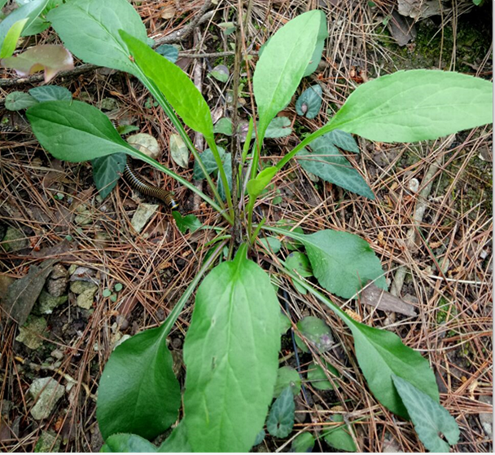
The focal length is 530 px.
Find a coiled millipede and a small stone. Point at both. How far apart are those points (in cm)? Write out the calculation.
Coiled millipede: pixel (148, 188), depth ~ 37.4 cm
Small stone: pixel (45, 396), depth ~ 33.4 cm
Difference in the image plane ~ 14.5 cm
Depth difference = 37.4 - 33.4 = 4.0 cm
Total distance = sqrt(difference in the image plane**2 + depth difference**2) = sqrt(14.5**2 + 4.0**2) = 15.0 cm
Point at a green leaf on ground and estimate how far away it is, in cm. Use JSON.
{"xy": [138, 387], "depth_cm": 31.1}
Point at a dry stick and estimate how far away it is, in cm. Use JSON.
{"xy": [416, 224], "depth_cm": 38.5}
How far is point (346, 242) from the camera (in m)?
0.360
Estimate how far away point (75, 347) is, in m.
0.344
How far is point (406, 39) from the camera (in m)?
0.423
